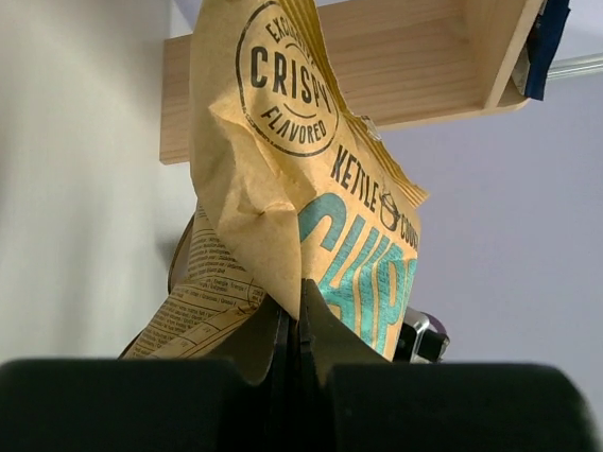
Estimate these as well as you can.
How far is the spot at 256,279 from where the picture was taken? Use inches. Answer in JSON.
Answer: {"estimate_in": 4.6}
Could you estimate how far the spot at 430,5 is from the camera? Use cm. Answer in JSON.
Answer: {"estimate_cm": 53.8}
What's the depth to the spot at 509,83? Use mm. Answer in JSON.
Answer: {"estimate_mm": 483}
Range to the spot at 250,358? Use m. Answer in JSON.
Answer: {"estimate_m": 0.079}
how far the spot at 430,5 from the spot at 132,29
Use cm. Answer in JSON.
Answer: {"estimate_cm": 38.1}
